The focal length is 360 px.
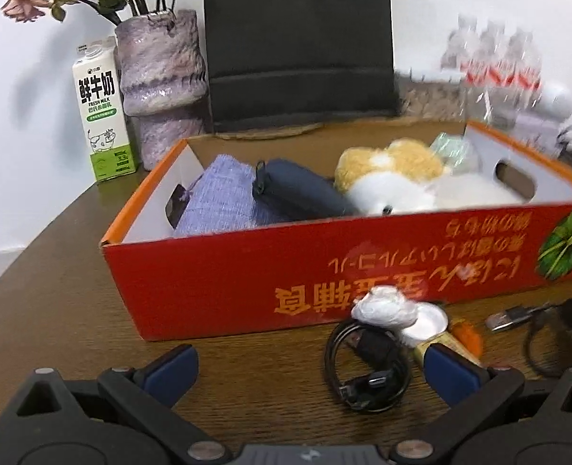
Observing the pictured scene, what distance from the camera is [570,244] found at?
187mm

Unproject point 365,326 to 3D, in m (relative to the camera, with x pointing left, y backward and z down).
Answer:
(-0.041, -0.178, 0.049)

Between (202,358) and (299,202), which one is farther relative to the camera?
(299,202)

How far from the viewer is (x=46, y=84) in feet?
1.80

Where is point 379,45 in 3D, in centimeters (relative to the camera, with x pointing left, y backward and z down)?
(-12.1, -42.6, -25.7)

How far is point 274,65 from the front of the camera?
0.45 metres

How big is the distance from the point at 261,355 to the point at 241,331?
2.0 cm

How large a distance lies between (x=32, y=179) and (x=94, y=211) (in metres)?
0.40

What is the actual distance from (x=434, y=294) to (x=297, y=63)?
377 millimetres

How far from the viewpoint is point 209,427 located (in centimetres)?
15.2

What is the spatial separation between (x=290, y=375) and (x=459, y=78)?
472mm

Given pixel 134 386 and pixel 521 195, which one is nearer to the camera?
pixel 134 386

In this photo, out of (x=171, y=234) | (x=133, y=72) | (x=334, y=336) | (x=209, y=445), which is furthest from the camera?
(x=133, y=72)

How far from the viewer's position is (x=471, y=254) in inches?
7.24

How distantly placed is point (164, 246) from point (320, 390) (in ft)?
0.35

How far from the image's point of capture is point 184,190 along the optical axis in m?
0.31

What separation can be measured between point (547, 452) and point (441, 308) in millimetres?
168

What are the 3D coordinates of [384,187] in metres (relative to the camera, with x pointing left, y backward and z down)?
(-0.074, -0.259, -0.035)

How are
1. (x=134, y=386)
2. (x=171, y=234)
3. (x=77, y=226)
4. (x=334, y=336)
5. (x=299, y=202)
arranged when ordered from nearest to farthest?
(x=134, y=386)
(x=334, y=336)
(x=299, y=202)
(x=171, y=234)
(x=77, y=226)

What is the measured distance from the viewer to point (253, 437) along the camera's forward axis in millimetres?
145

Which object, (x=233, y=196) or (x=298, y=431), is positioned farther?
(x=233, y=196)

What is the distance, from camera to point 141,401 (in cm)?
7.5

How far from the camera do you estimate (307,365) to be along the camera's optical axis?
0.594 ft
